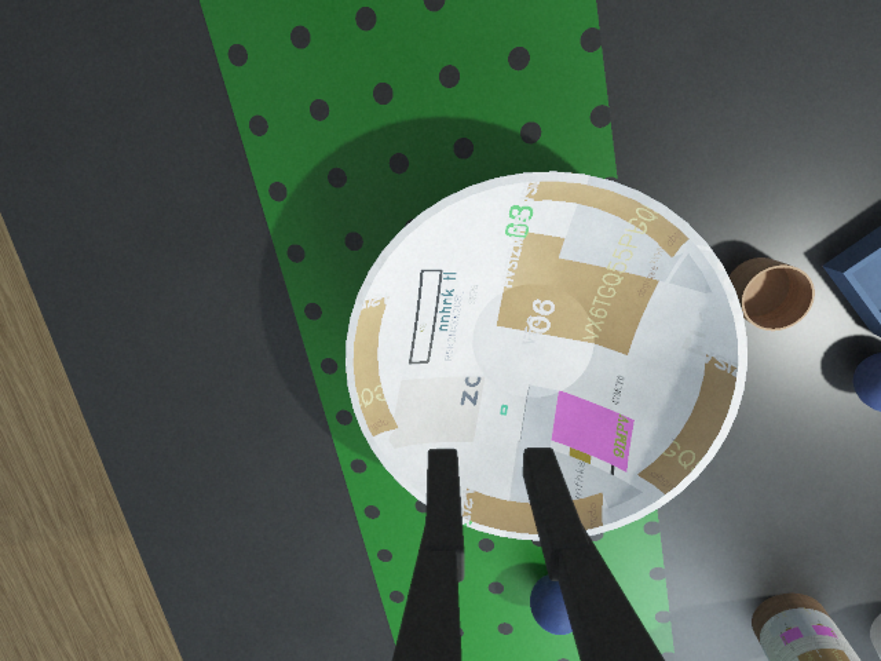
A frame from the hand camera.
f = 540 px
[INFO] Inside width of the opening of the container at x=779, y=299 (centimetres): 3.8
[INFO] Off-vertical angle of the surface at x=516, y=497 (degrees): 45
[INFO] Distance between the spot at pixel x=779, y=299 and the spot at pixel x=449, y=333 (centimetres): 21.8
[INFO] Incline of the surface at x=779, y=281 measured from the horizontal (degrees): 1
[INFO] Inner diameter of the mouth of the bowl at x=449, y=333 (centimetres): 22.5
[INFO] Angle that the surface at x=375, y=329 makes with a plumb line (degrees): 40
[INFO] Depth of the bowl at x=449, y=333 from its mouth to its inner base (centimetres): 6.2
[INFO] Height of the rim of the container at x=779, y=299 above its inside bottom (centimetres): 2.6
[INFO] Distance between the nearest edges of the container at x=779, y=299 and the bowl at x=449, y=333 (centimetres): 3.0
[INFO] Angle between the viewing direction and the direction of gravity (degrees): 19
